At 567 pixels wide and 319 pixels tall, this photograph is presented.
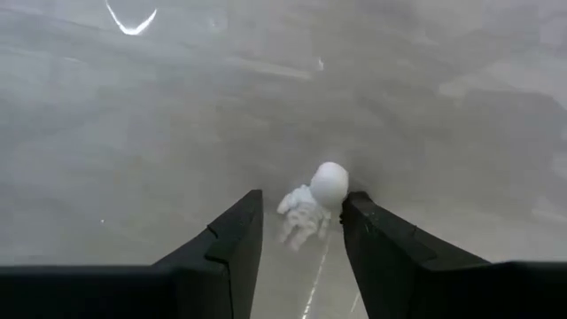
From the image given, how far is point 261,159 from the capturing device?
0.314 feet

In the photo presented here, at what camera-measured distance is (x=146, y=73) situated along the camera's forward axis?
0.305ft

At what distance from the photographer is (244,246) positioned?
0.068 metres

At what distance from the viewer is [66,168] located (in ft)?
0.384

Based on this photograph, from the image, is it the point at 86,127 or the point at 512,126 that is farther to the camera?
the point at 86,127

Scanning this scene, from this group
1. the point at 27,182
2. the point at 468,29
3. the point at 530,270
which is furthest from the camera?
the point at 27,182

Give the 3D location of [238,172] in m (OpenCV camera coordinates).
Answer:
(-0.014, 0.005, 0.099)

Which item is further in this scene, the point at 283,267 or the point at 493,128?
the point at 283,267

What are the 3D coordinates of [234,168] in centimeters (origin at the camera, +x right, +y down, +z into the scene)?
(-1.6, 0.3, 9.9)

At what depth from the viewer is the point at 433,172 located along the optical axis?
8.5 cm

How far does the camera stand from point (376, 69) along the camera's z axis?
7.8cm

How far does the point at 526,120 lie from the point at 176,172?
0.108m

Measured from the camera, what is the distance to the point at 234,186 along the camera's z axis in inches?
4.02

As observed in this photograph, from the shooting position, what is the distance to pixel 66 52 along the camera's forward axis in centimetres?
9.7

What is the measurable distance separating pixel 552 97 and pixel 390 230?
0.052m

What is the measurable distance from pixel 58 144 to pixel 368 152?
118 mm

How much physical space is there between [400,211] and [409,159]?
0.058ft

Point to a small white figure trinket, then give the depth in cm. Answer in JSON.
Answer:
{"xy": [312, 204], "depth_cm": 9.4}
